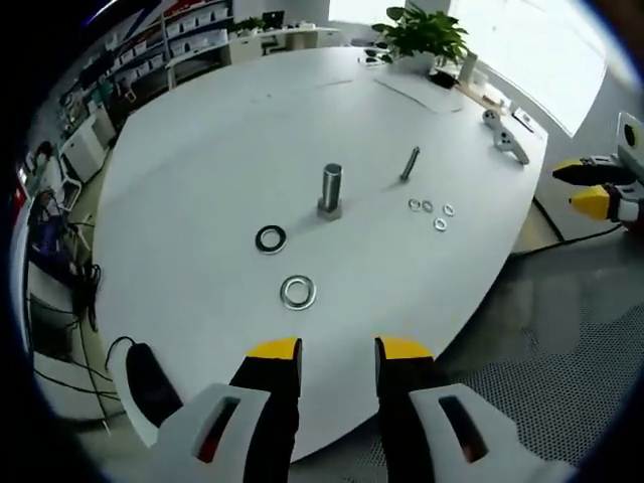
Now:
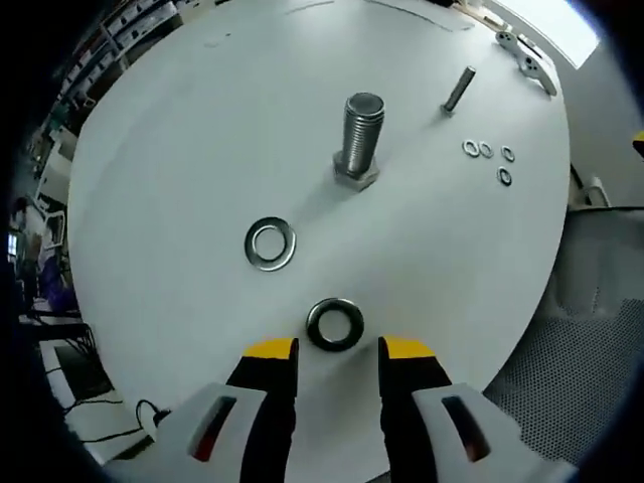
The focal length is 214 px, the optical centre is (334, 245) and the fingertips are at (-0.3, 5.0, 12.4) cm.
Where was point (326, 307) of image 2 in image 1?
[294, 281]
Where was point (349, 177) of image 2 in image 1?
[325, 211]
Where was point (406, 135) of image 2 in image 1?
[368, 193]
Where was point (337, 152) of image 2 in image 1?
[321, 197]
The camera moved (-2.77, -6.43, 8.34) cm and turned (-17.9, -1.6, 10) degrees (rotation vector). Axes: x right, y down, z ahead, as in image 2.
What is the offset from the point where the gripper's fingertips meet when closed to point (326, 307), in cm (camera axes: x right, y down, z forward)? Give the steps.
In image 1: (294, 281)
Lens distortion: small
Without the rotation = (294, 281) rotated by (17.9, 1.6, -10) degrees = (301, 220)
Shift in y = 220 - 307 = -87 px
Pixels from centre = 220 - 245 = -25 px
Depth = (focal length * move down - pixels from centre * move ahead) / shift = (214 * (-6.43) - (-25) * 8.34) / (-87) = (-1376.02 - (-208.5)) / (-87) = -1167.52 / (-87) = 13.4 cm
Right of the camera = (x - centre x) * depth / focal length = (326 - 334) * 13.4 / 214 = -0.5 cm
Down from the camera = (y - centre y) * depth / focal length = (307 - 245) * 13.4 / 214 = 3.9 cm
Offset = (right, down, depth) - fingertips = (-0.5, 3.9, 13.4) - (-0.3, 5.0, 12.4) = (-0.2, -1.1, 1.0) cm
Would closing now pinch that exact spot? maybe
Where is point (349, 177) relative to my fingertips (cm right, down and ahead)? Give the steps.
In image 1: (325, 211)
Lens distortion: small
Without the rotation = (325, 211) rotated by (17.9, 1.6, -10) degrees = (318, 139)
Shift in y = 139 - 177 = -38 px
Pixels from centre = 139 - 245 = -106 px
Depth = (focal length * move down - pixels from centre * move ahead) / shift = (214 * (-6.43) - (-106) * 8.34) / (-38) = (-1376.02 - (-884.04)) / (-38) = -491.98 / (-38) = 12.9 cm
Right of the camera = (x - centre x) * depth / focal length = (349 - 334) * 12.9 / 214 = 0.9 cm
Down from the camera = (y - centre y) * depth / focal length = (177 - 245) * 12.9 / 214 = -4.1 cm
Offset = (right, down, depth) - fingertips = (0.9, -4.1, 12.9) - (-0.3, 5.0, 12.4) = (1.2, -9.1, 0.5) cm
Would closing now pinch that exact spot? no
